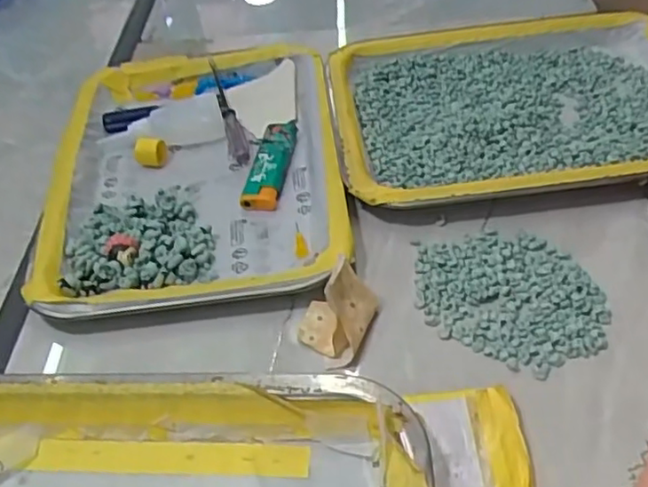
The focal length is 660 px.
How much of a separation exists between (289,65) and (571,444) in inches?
14.58

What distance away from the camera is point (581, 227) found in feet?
1.313

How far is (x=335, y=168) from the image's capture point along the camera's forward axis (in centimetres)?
43.1

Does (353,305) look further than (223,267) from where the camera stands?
No

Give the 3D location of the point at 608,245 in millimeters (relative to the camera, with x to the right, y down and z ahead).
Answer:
(168, 1, 387)

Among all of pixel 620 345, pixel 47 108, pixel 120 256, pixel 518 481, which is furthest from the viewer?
pixel 47 108

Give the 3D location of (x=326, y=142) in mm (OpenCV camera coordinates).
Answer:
(2, -69, 451)

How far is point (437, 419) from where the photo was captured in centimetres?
30.9

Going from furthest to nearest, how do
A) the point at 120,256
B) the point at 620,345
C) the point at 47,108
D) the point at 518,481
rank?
the point at 47,108, the point at 120,256, the point at 620,345, the point at 518,481

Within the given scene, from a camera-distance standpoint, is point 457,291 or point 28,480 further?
point 457,291

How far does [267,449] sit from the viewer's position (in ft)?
1.006

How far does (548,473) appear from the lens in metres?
0.290

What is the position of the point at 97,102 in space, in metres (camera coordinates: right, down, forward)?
(-0.185, -0.115, 0.535)

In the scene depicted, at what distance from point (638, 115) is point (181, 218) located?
32.9 centimetres

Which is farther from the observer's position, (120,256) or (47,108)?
(47,108)

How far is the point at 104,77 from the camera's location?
1.827ft

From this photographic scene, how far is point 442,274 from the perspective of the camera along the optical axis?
373mm

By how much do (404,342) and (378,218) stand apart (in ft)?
0.323

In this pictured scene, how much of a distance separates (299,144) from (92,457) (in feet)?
0.858

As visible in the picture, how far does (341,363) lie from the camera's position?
1.118 feet

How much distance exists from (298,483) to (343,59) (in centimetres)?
35.8

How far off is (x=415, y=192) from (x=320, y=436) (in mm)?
166

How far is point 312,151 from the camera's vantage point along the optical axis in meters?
0.459
